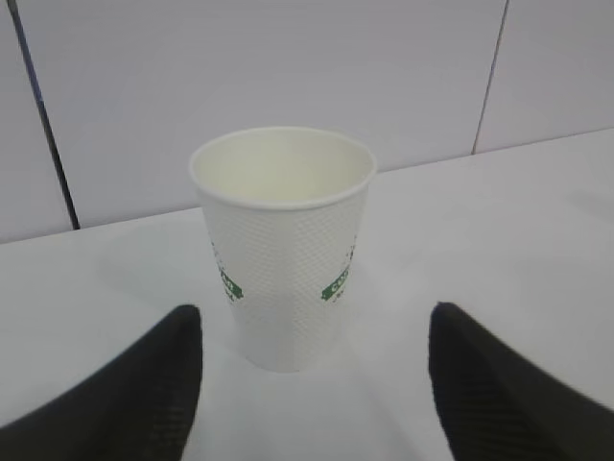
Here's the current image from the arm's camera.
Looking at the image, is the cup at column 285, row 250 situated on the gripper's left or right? Left.
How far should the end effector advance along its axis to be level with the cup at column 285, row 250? 4.0 in.
